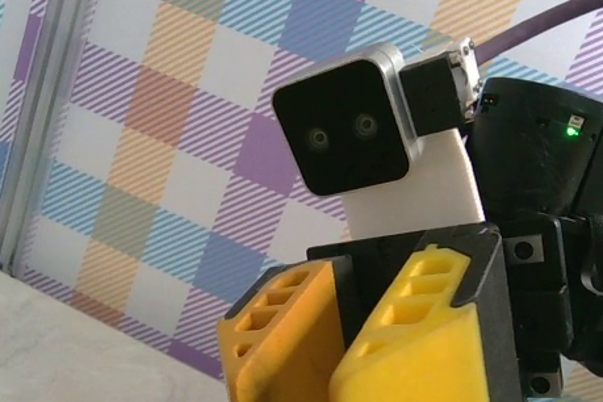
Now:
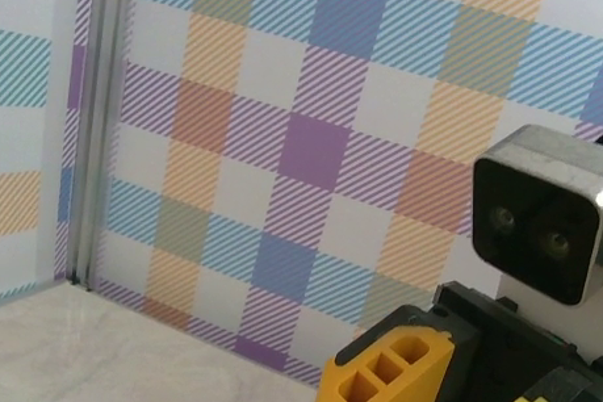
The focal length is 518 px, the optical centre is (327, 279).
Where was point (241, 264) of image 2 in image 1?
[184, 263]
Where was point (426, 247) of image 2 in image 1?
hidden
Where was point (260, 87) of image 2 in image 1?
[224, 84]
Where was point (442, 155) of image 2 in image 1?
hidden
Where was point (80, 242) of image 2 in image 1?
[9, 224]
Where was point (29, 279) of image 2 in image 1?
out of view
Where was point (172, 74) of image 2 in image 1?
[133, 60]
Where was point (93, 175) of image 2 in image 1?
[33, 154]
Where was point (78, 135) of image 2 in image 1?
[21, 110]
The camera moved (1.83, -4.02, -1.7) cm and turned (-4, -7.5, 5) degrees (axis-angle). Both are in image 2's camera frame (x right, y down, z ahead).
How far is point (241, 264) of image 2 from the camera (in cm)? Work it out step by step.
Same point in image 1: (184, 263)
Lens distortion: small
With the camera's turn undone = (184, 263) rotated by (4, 7.5, -5) degrees = (252, 237)
Disparity in y = 237 − 264 = -27 px
Pixels from centre = 237 − 279 = -42 px
Depth = (focal length × move down − pixels from centre × move ahead) / disparity = (518 × (-4.02) − (-42) × (-1.7)) / (-27) = (-2082.36 − 71.4) / (-27) = -2153.76 / (-27) = 79.8 cm
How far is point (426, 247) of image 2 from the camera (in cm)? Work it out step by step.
Same point in image 1: hidden, so can't triangulate
Depth by eye ≈ 70.1 cm
